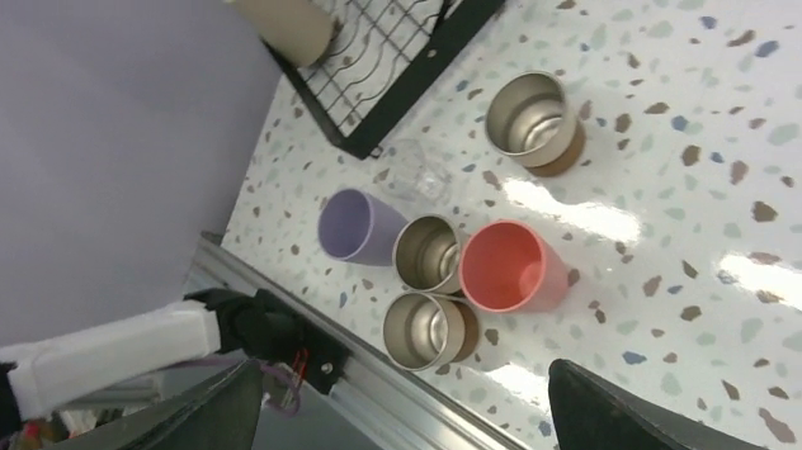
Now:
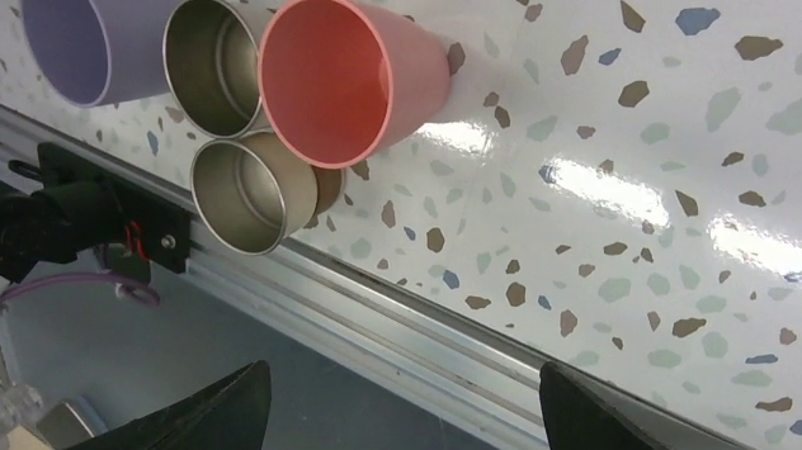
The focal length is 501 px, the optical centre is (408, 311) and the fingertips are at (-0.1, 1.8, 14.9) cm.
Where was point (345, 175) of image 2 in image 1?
[481, 339]
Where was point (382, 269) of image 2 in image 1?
[491, 413]
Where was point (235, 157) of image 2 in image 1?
[412, 309]
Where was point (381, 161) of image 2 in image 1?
[508, 333]
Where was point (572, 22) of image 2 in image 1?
[652, 267]
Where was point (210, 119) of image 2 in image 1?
[409, 280]
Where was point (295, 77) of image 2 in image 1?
[480, 261]
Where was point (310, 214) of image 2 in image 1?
[453, 357]
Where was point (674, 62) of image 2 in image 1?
[717, 298]
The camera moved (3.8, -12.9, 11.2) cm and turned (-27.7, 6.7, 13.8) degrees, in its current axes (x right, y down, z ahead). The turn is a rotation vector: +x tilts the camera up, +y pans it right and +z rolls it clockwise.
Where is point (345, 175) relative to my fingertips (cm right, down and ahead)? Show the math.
Match in image 1: (481, 339)
Lens distortion: small
With the camera's turn undone = (481, 339) rotated by (27.7, -6.7, -13.8) degrees = (399, 73)
Parallax in y = 73 − 175 = -102 px
Pixels from centre = 73 − 311 = -238 px
Depth = (focal length × move down − pixels from centre × move ahead) / parallax = (501 × (-12.9) − (-238) × 11.2) / (-102) = (-6462.9 − (-2665.6)) / (-102) = -3797.3 / (-102) = 37.2 cm
Right of the camera = (x − centre x) × depth / focal length = (345 − 408) × 37.2 / 501 = -4.7 cm
Down from the camera = (y − centre y) × depth / focal length = (175 − 311) × 37.2 / 501 = -10.1 cm
From the fingertips = (right, down, depth) − fingertips = (-4.7, -10.1, 37.2) − (-0.1, 1.8, 14.9) = (-4.6, -11.9, 22.3) cm
If I closed now, would that point be between the fingertips? no
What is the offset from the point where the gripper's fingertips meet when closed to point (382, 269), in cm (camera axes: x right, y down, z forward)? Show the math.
Match in image 1: (491, 413)
Lens distortion: small
With the camera's turn undone = (491, 413) rotated by (27.7, -6.7, -13.8) degrees = (425, 152)
Parallax in y = 152 − 269 = -117 px
Pixels from centre = 152 − 311 = -159 px
Depth = (focal length × move down − pixels from centre × move ahead) / parallax = (501 × (-12.9) − (-159) × 11.2) / (-117) = (-6462.9 − (-1780.8)) / (-117) = -4682.1 / (-117) = 40.0 cm
Right of the camera = (x − centre x) × depth / focal length = (382 − 408) × 40.0 / 501 = -2.1 cm
Down from the camera = (y − centre y) × depth / focal length = (269 − 311) × 40.0 / 501 = -3.4 cm
From the fingertips = (right, down, depth) − fingertips = (-2.1, -3.4, 40.0) − (-0.1, 1.8, 14.9) = (-2.0, -5.2, 25.1) cm
If I closed now, would that point be between the fingertips? no
